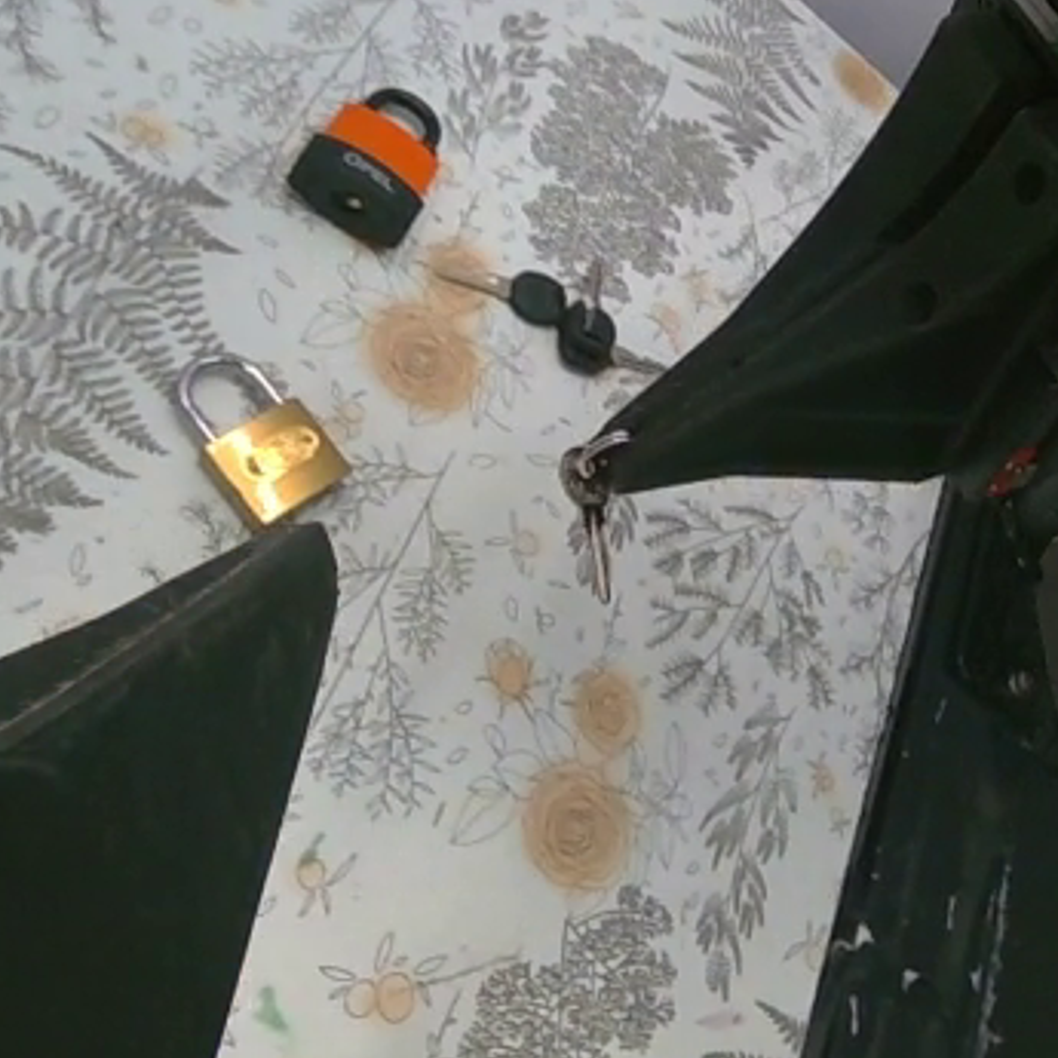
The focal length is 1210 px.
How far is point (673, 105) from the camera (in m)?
0.58
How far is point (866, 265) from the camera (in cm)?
24.3
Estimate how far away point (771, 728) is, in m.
0.46
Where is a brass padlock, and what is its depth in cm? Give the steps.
Pixel: (277, 461)
Edges: (208, 461), (298, 402)
Size in pixels = sqrt((298 - 208)**2 + (461 - 402)**2) = 108 px
True size ~ 3.3 cm
Depth = focal length * true size / size in pixels = 1210 * 3.3 / 108 = 37.0 cm
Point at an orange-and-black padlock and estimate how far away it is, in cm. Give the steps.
Pixel: (366, 170)
Edges: (329, 126), (425, 197)
Size in pixels = sqrt((425 - 329)**2 + (197 - 126)**2) = 119 px
True size ~ 4.1 cm
Depth = focal length * true size / size in pixels = 1210 * 4.1 / 119 = 41.7 cm
